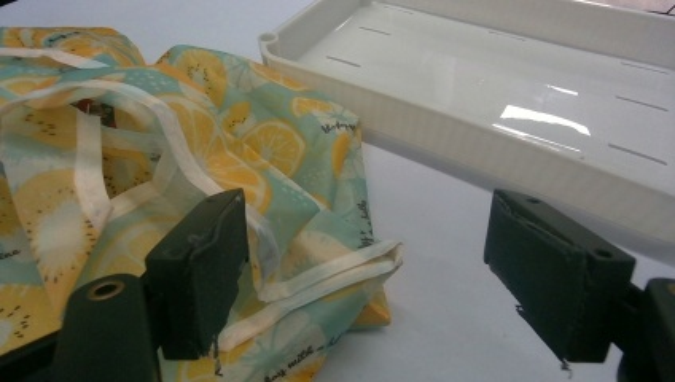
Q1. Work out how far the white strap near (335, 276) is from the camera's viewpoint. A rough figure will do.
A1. 15 centimeters

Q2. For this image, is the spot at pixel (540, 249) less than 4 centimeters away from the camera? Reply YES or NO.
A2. NO

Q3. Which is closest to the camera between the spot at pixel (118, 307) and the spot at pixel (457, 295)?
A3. the spot at pixel (118, 307)

